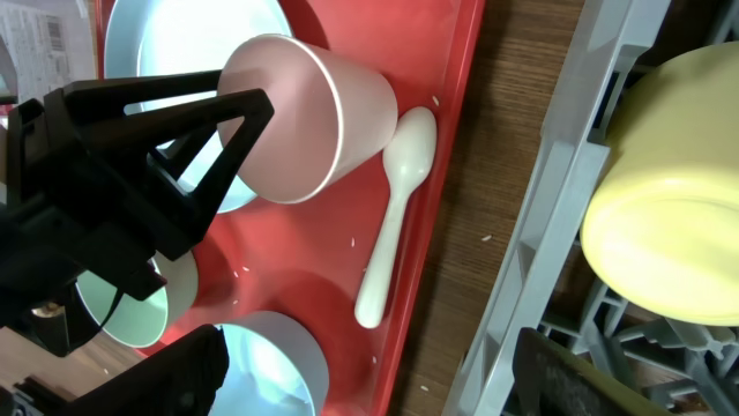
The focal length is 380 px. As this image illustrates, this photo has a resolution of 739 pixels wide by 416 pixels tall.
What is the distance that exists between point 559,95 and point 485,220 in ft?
0.274

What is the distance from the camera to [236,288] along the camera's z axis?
0.324 m

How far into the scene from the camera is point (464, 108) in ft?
0.728

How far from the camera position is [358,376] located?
0.296 metres

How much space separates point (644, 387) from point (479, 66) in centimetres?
20.7

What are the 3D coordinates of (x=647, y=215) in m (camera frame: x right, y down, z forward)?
(0.080, 0.002, 0.106)

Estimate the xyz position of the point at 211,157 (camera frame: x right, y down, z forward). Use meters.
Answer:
(-0.122, -0.039, 0.297)

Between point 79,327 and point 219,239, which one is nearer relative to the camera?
point 219,239

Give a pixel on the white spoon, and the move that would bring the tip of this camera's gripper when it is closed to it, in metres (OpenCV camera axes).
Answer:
(393, 220), offset (0.018, -0.026, 0.153)

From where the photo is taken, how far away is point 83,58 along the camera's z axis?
31.6 centimetres

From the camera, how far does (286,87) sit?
198mm

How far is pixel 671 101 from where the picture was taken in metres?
0.121

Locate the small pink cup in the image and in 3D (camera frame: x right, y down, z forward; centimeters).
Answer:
(312, 116), at (-3.0, -5.1, 21.1)

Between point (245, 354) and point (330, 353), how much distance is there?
0.279 ft

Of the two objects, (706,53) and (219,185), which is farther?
(219,185)

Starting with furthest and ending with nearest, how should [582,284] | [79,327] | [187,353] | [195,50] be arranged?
[79,327] > [195,50] > [582,284] > [187,353]

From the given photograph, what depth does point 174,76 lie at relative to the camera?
0.611 ft

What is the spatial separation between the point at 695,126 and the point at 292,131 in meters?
0.170

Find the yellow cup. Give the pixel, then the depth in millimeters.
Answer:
(658,198), 102 millimeters

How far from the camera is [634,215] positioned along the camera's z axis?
0.108 meters
